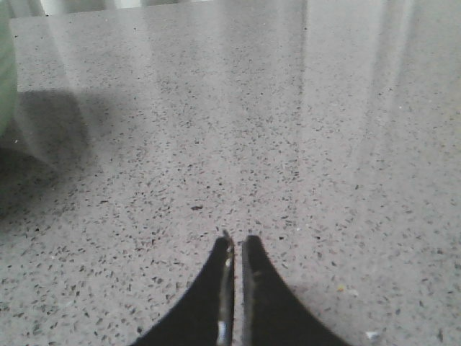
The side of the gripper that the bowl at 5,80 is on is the left.
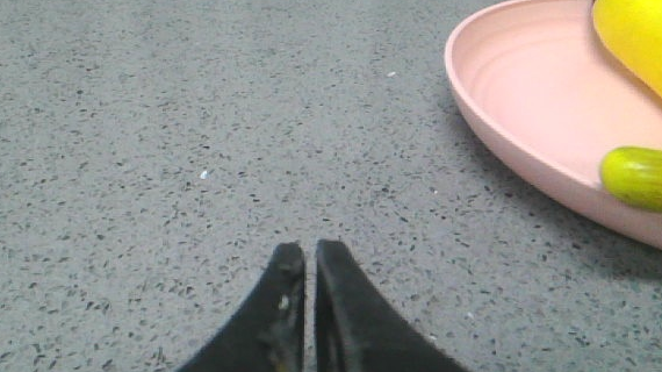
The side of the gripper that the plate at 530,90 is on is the right.
